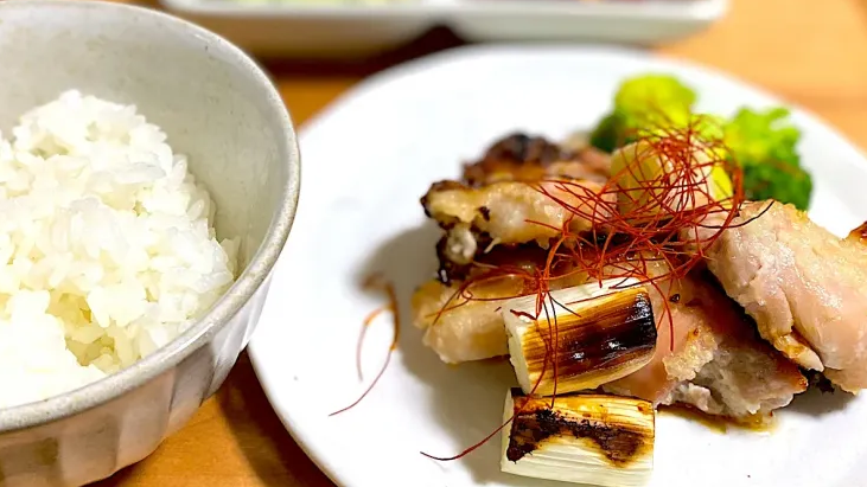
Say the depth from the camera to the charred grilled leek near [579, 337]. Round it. 38 cm
